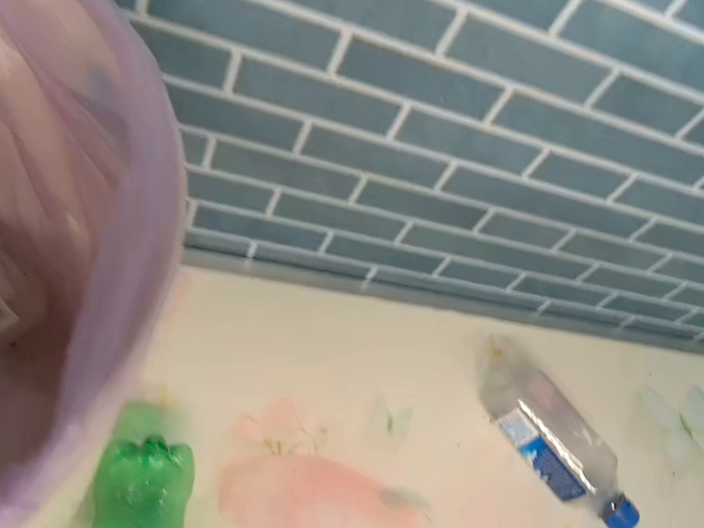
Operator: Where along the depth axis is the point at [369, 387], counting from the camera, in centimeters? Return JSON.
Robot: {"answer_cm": 56.9}
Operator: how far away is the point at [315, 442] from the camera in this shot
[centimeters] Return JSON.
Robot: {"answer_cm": 52.7}
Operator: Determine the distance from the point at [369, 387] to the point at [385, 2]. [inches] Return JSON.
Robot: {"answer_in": 12.6}
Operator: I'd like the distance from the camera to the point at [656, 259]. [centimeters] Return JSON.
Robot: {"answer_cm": 63.3}
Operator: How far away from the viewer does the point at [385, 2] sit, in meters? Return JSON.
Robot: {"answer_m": 0.381}
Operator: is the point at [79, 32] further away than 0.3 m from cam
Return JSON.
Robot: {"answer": false}
